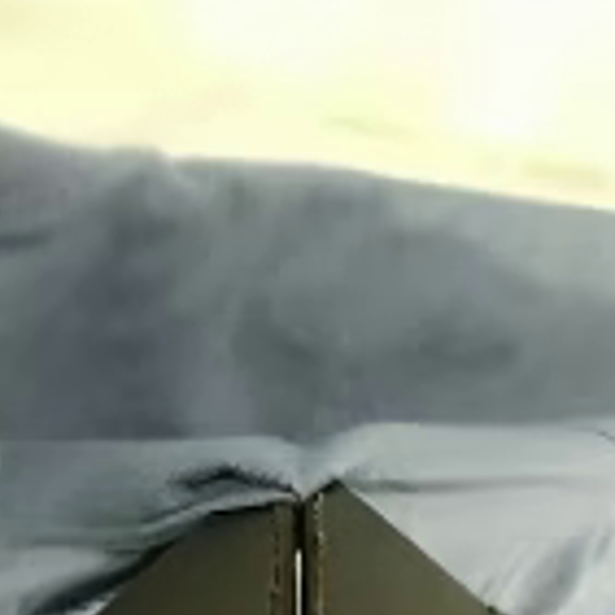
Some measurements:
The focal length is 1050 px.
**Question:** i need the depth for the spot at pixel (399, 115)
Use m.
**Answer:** I'd say 0.248 metres.

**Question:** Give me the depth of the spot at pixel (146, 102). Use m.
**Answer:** Roughly 0.206 metres.

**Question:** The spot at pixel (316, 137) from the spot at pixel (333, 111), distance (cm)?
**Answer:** I'd say 0.7 centimetres.

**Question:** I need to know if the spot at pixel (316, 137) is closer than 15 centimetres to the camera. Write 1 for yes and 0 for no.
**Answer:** 0

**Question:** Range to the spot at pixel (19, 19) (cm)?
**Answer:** Somewhere near 18.6 centimetres.

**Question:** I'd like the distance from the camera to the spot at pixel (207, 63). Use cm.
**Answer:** The camera is 21.2 centimetres from the spot at pixel (207, 63).

